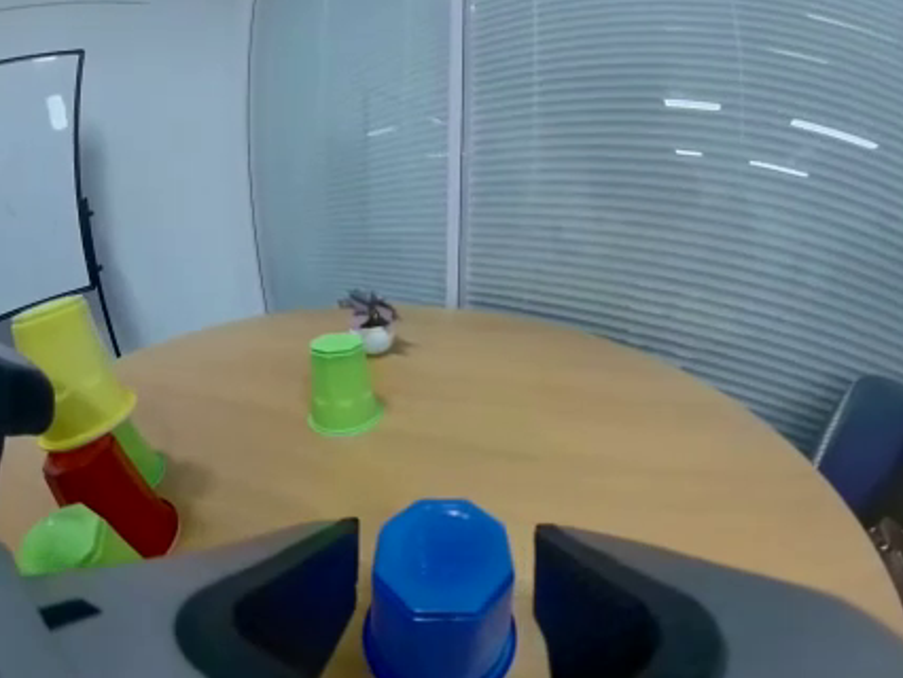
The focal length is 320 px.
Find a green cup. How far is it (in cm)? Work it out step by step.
Location: (346, 407)
Edges: (312, 384), (369, 384)
Size in pixels = 369 - 312 = 57 px
Actual size ~ 5.1 cm
Depth = focal length * actual size / size in pixels = 320 * 5.1 / 57 = 28.6 cm
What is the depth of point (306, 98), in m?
0.84
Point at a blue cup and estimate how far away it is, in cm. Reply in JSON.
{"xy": [441, 619], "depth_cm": 7.2}
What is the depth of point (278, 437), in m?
0.27
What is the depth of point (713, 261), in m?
0.44
